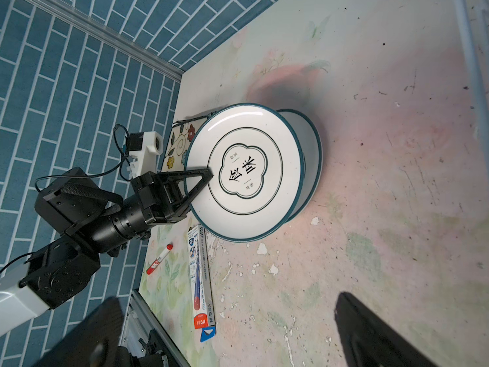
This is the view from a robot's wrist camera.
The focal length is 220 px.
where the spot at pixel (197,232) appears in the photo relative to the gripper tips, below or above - Above.
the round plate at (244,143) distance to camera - 30.9 centimetres.
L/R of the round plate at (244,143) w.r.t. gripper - Right.
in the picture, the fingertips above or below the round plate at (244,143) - Below.
